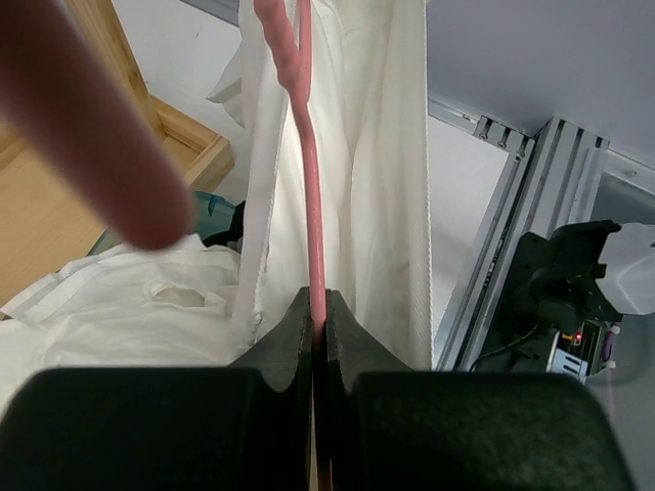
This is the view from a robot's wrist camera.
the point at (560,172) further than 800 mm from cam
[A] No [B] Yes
[A] No
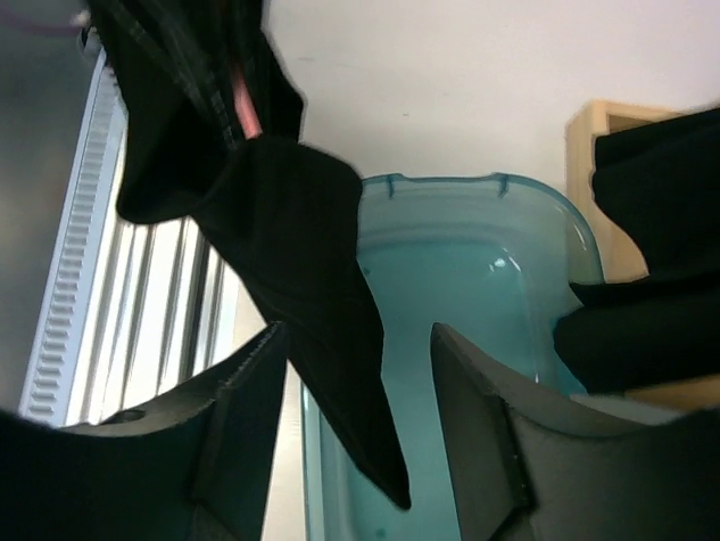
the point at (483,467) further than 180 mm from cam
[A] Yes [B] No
[B] No
